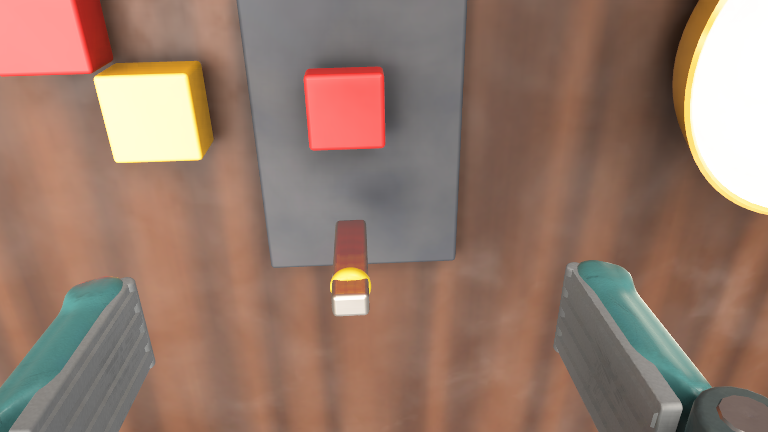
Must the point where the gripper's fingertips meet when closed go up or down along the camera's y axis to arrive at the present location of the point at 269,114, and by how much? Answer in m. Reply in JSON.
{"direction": "up", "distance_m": 0.070}

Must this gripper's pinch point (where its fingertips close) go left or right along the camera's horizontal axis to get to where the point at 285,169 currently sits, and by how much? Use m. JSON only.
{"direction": "left", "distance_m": 0.042}

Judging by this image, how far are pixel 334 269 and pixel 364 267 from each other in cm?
1.2

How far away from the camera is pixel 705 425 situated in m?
0.087

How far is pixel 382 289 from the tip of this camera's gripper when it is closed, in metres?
0.195

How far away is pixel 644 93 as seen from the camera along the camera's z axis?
0.281 meters

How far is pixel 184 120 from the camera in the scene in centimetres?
25.0

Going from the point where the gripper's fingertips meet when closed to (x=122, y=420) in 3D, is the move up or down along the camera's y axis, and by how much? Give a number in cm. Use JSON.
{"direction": "down", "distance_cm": 2.0}

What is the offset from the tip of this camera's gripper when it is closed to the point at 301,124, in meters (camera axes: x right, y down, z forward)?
(-0.032, -0.066, 0.136)

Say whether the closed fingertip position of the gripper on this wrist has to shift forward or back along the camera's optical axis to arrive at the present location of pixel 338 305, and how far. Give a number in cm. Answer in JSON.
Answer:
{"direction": "forward", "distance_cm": 7.5}

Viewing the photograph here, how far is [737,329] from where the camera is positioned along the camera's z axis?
1.166ft

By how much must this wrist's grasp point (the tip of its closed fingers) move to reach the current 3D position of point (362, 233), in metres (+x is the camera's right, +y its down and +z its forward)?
(-0.003, -0.015, 0.114)

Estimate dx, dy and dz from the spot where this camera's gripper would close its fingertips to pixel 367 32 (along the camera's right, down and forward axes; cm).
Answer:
(0.0, -10.3, 11.8)

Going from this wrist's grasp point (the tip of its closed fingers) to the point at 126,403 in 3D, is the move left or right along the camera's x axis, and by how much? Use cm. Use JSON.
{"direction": "left", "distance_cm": 4.7}

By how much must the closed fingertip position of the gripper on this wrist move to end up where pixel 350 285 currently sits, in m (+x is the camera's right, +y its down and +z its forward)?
(-0.006, 0.004, 0.079)

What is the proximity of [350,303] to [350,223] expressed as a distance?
0.182 feet

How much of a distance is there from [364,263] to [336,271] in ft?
0.040

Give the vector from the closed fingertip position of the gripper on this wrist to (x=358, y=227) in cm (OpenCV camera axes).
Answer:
(-0.4, -1.7, 11.9)

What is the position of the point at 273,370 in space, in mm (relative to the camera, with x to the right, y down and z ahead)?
(-68, 96, 353)

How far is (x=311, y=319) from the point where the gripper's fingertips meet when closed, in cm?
20.9
